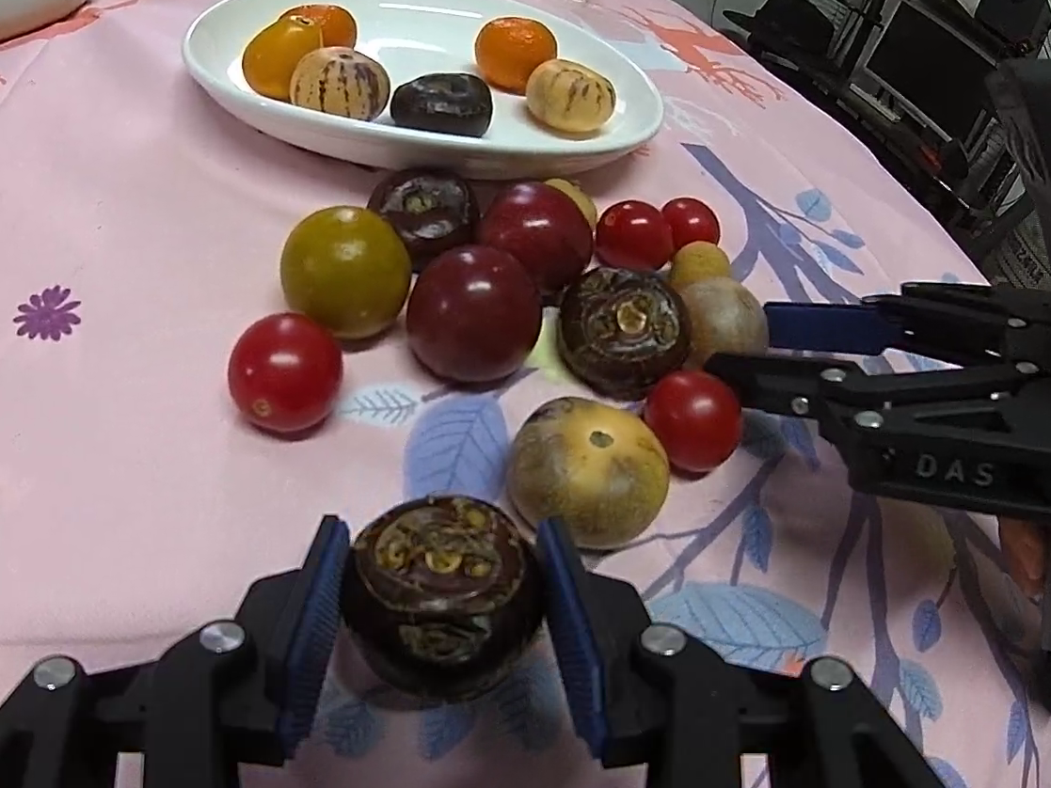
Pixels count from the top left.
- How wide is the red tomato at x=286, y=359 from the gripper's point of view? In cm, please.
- 3 cm
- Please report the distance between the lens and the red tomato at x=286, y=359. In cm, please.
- 14 cm
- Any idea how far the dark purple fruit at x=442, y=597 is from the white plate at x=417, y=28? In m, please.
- 0.36 m
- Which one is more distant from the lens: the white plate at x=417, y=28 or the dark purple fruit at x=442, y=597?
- the white plate
